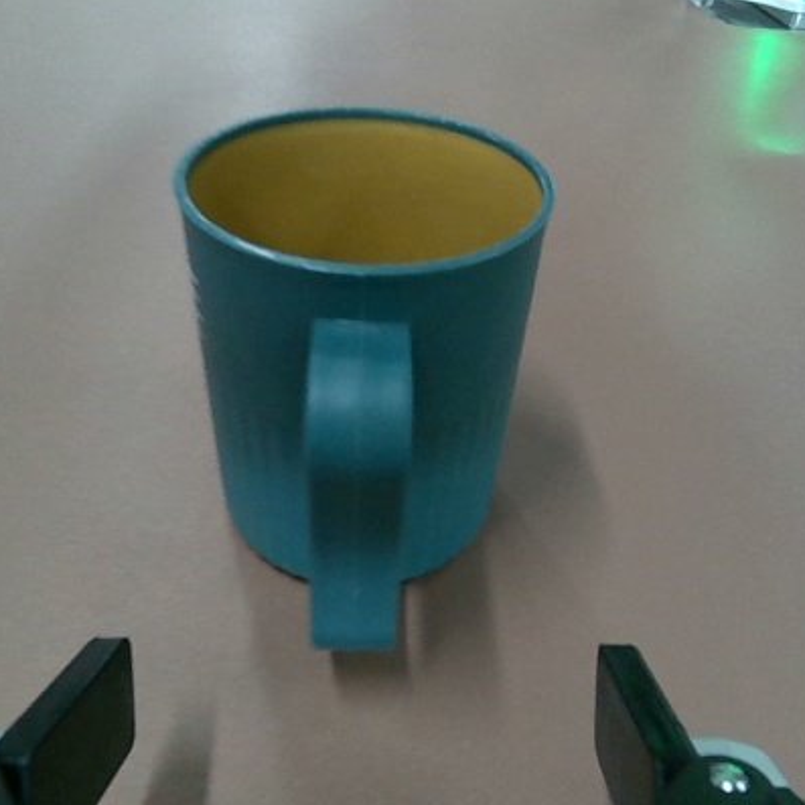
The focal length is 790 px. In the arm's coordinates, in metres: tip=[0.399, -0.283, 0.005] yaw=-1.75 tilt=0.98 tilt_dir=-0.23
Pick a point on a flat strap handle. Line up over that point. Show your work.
Flat strap handle: at (359, 473)
Spot straight below the gripper: (368, 656)
Offset right in the image ≈ -0.002 m
Offset up in the image ≈ 0.006 m
Image right, in the arm's axes = (cos(yaw), sin(yaw)) = (cos(-1.75), sin(-1.75)) = (-0.178, -0.984)
Image up, in the arm's axes = (-sin(yaw), cos(yaw)) = (0.984, -0.178)
Move = offset right * image right + offset up * image up = -0.002 * (-0.178, -0.984) + 0.006 * (0.984, -0.178) = (0.006, 0.001) m
Goal = tip + move = (0.399, -0.283) + (0.006, 0.001) = (0.405, -0.282) m
Distance to move = sqrt(0.006^2 + 0.001^2) = 0.006 m
Lined up before moving (within 0.02 m)? 0.006 < 0.02, so yes
